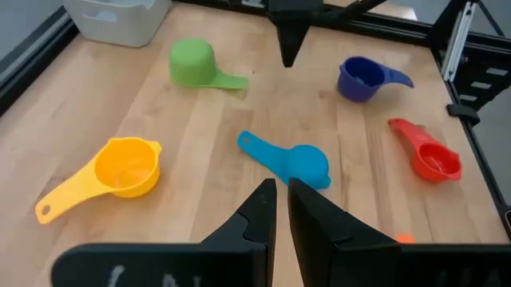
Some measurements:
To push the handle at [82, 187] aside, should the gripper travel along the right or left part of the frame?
Left
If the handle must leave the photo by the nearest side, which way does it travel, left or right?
Left
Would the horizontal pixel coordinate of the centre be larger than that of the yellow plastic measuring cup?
Yes
